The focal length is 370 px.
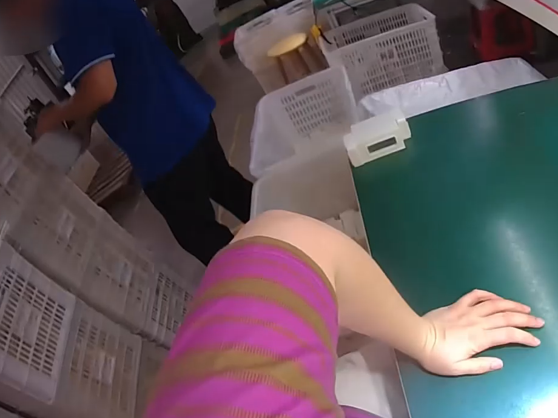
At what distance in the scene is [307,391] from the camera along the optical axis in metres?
0.150

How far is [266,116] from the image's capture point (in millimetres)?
1387

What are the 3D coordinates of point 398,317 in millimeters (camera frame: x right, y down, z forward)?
(122, 112, 360)

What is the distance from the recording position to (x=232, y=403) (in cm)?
13.0

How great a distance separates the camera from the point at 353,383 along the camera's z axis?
505 mm

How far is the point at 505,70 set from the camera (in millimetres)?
936

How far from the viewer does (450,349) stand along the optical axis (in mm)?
368

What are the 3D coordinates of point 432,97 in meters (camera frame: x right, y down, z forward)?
(0.426, -0.342, 0.999)

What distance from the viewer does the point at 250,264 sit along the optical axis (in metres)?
0.222

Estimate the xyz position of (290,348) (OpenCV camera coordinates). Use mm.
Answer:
(3, 65, 168)

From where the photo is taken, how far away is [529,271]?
0.402 metres

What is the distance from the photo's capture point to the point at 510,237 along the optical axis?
1.470 ft
